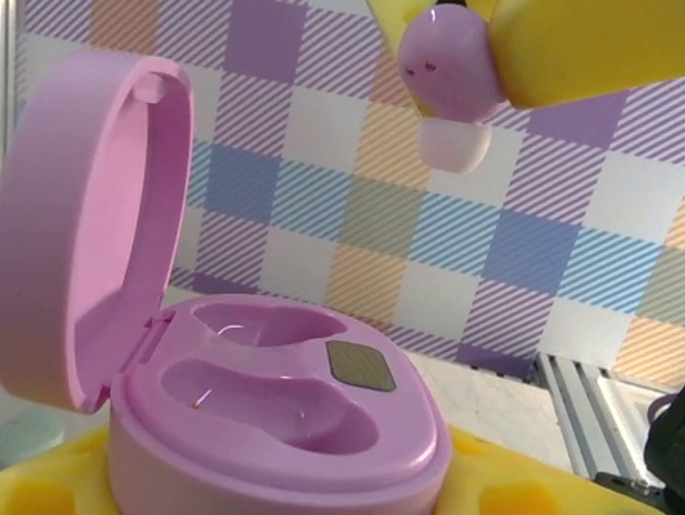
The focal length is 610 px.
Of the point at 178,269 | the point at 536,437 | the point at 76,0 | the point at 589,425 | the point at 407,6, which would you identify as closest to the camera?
the point at 407,6

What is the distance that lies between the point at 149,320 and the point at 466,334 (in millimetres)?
709

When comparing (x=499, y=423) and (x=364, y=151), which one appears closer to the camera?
(x=499, y=423)

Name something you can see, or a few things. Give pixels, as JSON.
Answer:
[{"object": "pink pebble-shaped charging case", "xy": [271, 431]}]

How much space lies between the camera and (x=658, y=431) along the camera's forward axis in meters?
0.42

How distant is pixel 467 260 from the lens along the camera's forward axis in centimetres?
73.6

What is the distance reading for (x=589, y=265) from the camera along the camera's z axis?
720 mm

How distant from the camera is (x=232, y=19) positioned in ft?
2.21

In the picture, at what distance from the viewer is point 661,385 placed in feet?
2.47

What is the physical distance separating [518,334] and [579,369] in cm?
8.0

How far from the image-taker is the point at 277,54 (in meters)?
0.68

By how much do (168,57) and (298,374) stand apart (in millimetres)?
705

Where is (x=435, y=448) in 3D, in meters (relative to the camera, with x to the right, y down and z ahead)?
(0.009, 0.020, 0.065)

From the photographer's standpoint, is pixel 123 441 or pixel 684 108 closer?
pixel 123 441

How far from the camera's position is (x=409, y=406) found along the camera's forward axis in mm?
70

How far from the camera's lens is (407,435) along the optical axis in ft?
0.21

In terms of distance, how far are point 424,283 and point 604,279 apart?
201 millimetres

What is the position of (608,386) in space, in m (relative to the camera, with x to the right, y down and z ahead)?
(0.296, 0.144, 0.715)
